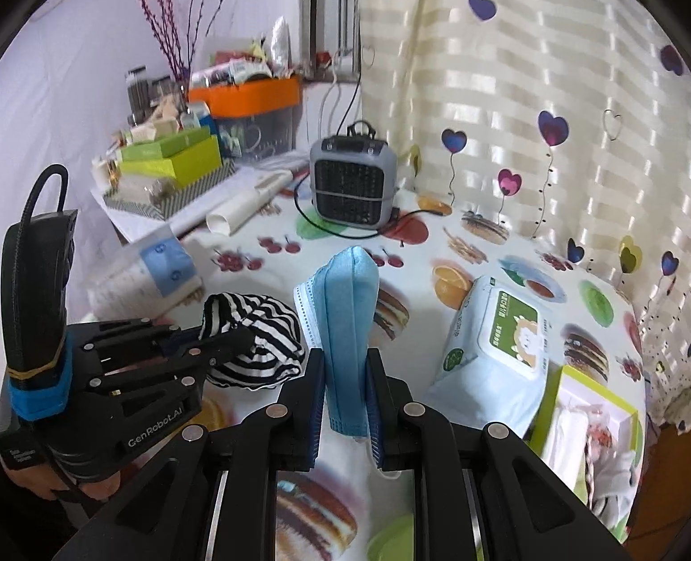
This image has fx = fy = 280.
### Which would the camera see as farther away: the spot at pixel [411, 170] or the spot at pixel [572, 350]?
The spot at pixel [411, 170]

### Roughly how far is the spot at pixel [460, 192] from the spot at pixel [483, 139] in the actual scene (cm)? No need to be exact.
12 cm

### Which has more distance from the camera: the spot at pixel [477, 406] or the spot at pixel [460, 192]?
The spot at pixel [460, 192]

### Not the pixel distance, the real one: how far is the spot at pixel [572, 350] from the spot at pixel [216, 457] (cm)? No need to be exact.
39 cm

### Looking at this photo, is the spot at pixel [216, 457] or the spot at pixel [483, 139] farther from where the picture was taken?
The spot at pixel [483, 139]

### Could you estimate how far the spot at pixel [398, 321] is from the camera (cm)? No need to be exact.
29 cm

